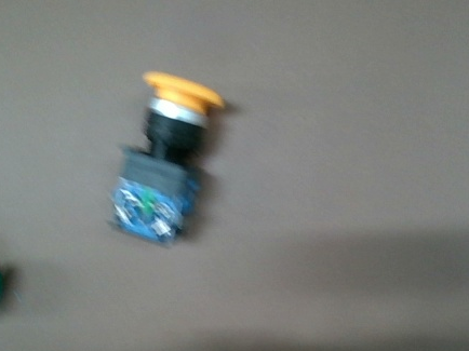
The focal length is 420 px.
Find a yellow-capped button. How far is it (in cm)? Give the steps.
Location: (172, 89)
Edge pixels: (144, 77), (222, 107)
Size in pixels = sqrt((222 - 144)**2 + (107 - 77)**2) = 84 px
True size ~ 4.0 cm
Distance = focal length * true size / size in pixels = 420 * 4.0 / 84 = 20.0 cm
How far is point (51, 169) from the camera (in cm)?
24.8
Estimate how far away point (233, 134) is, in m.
0.228
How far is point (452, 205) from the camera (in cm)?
20.9
